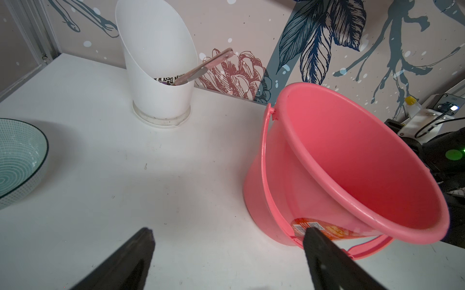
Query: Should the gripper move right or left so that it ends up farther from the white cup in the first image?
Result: right
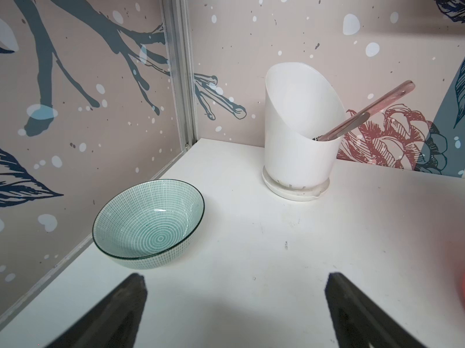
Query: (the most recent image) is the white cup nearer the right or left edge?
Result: right
